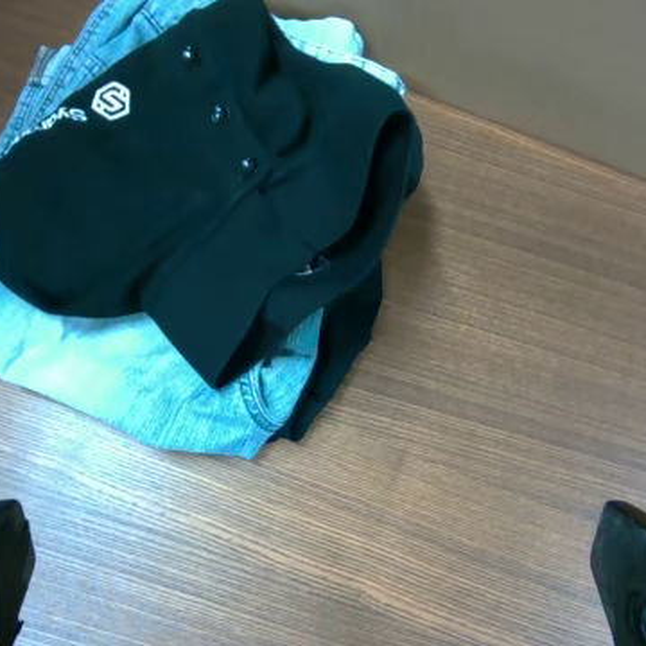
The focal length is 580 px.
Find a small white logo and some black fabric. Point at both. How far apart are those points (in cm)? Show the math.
Small white logo: pixel (110, 99), depth ~ 35.4 cm
Black fabric: pixel (165, 209), depth ~ 33.8 cm
Gap across the image ~ 8.0 cm
Depth gap = 35.4 - 33.8 = 1.6 cm
Distance = sqrt(gap across the image**2 + depth gap**2) = sqrt(8.0**2 + 1.6**2) = 8.2 cm
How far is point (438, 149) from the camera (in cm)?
47.0
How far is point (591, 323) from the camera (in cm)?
43.9
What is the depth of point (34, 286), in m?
0.331
